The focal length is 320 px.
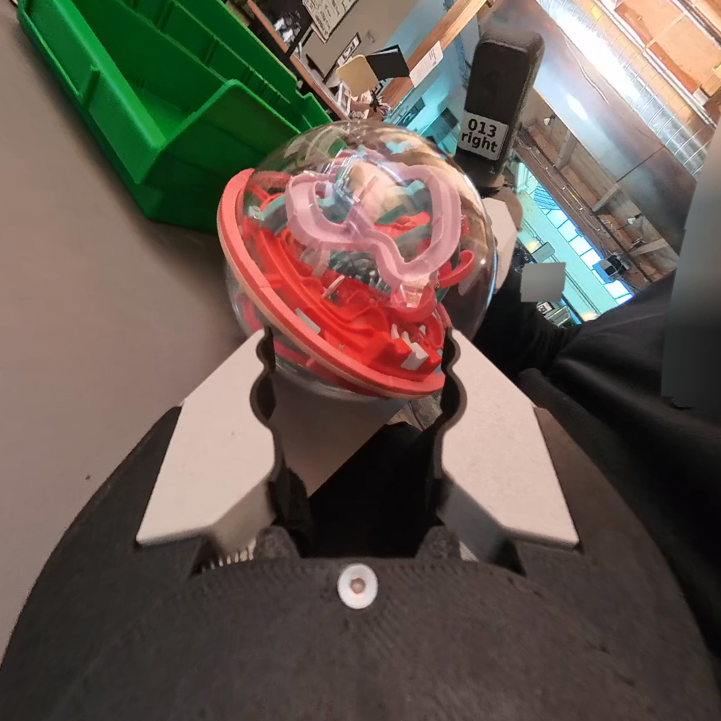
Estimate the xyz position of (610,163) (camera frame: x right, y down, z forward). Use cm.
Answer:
(270.4, -212.2, 350.6)

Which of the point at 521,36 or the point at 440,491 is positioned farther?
the point at 521,36

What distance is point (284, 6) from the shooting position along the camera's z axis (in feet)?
7.20

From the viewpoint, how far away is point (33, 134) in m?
0.18

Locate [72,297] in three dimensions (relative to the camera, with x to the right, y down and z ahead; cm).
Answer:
(-12.9, -2.8, 14.4)

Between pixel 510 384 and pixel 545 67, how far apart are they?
16.750 feet

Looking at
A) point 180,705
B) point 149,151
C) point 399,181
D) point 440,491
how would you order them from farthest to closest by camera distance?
point 149,151 → point 399,181 → point 440,491 → point 180,705

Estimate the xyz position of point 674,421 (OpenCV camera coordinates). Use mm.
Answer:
(171, 33, 176)

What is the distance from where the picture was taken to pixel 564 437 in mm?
80

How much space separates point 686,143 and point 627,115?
80.6cm

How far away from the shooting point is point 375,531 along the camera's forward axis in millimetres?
194

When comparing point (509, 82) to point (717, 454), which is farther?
point (509, 82)

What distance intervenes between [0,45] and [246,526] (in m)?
0.34

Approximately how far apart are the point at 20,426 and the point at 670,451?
28.4cm

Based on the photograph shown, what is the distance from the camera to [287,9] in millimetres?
2161

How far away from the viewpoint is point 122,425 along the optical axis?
129mm

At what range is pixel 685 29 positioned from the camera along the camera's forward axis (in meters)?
2.88

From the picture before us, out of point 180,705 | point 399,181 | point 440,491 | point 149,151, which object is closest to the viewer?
point 180,705

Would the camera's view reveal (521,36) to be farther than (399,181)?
Yes

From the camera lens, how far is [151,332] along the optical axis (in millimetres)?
164

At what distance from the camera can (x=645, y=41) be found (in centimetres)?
310.4

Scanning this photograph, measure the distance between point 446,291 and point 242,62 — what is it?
37.5 cm

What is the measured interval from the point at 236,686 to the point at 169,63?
17.33 inches
